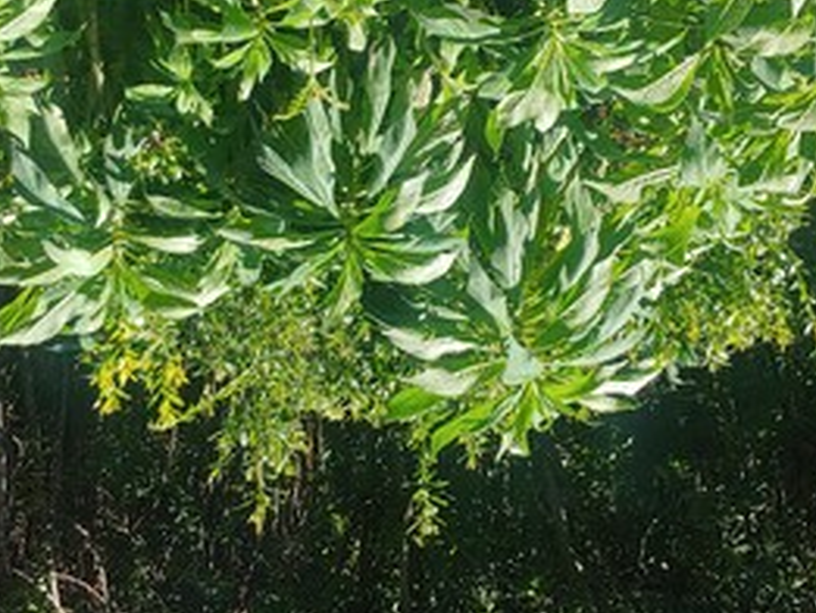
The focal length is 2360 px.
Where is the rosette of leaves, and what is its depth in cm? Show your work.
Position in the image: (526, 320)
Endpoints: (389, 417), (636, 236)
Apparent span = √((636 - 389)² + (417 - 236)²) = 306 px
Actual span ≈ 29.6 cm
Depth = focal length × actual span / apparent span = 2360 × 29.6 / 306 = 228.3 cm
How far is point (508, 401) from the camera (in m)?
2.286
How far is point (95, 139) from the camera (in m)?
2.384
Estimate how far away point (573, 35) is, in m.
2.183
